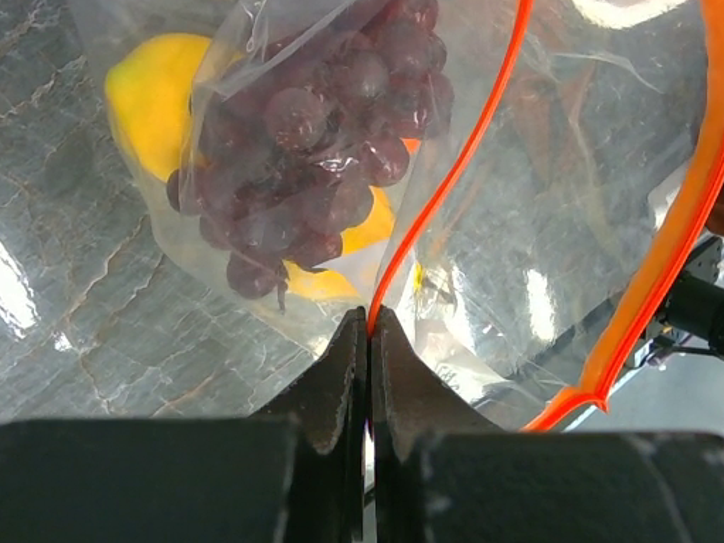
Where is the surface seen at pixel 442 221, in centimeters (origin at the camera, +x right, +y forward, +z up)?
(5.9, 40.7, 3.7)

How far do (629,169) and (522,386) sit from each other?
0.229 meters

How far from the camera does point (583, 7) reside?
0.939 ft

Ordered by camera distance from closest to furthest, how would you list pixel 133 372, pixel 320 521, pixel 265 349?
1. pixel 320 521
2. pixel 133 372
3. pixel 265 349

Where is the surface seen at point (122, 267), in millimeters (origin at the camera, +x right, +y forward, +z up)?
(-125, 294, 2)

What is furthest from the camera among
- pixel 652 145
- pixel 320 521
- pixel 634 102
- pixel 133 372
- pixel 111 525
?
pixel 652 145

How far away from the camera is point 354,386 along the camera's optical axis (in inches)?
3.91

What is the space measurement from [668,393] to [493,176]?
0.521m

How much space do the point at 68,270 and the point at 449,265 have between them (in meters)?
0.260

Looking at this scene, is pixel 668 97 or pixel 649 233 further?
pixel 649 233

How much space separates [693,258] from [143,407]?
61.4 cm

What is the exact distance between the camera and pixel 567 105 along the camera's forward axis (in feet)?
1.419

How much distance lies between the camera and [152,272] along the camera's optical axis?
30.4cm

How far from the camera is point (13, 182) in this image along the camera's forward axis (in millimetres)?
252

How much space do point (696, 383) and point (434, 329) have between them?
56.9cm

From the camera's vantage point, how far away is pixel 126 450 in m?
0.034

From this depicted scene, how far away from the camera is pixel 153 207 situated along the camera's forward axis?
287mm

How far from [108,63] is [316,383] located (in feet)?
0.736

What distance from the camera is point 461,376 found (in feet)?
1.585

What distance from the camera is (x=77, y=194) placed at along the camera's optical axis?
0.269 meters

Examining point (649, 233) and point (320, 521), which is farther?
point (649, 233)

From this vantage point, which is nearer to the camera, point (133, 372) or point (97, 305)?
point (97, 305)

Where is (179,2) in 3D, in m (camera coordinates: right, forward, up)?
(-0.087, 0.260, 0.128)
